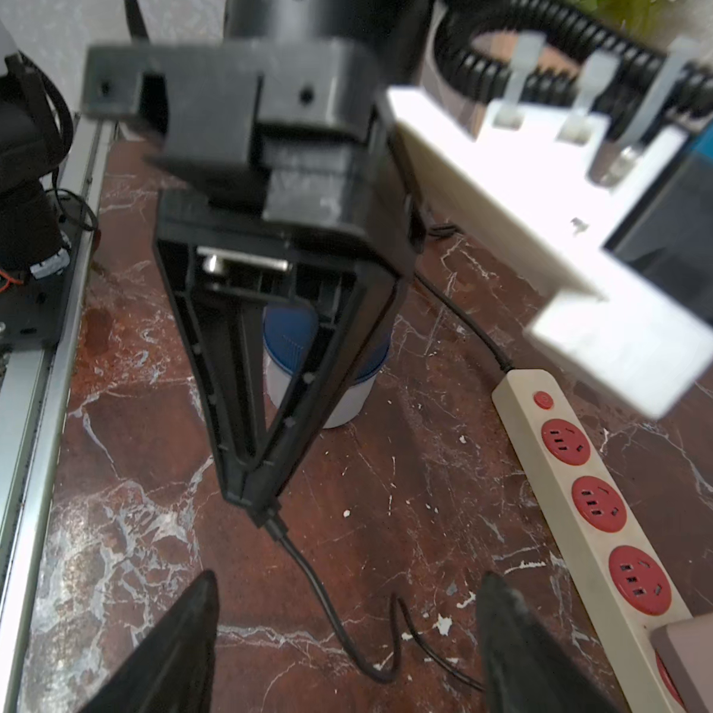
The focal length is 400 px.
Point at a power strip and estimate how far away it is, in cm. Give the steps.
Position in the image: (628, 595)
Edge pixels: (563, 556), (637, 523)
Size in the image = √((637 − 563)² + (556 − 523)²) = 81 px
Actual size ≈ 5.3 cm
Depth = focal length × actual size / size in the image = 400 × 5.3 / 81 = 26.2 cm
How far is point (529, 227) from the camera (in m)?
0.086
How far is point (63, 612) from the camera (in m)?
0.214
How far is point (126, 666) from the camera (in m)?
0.067
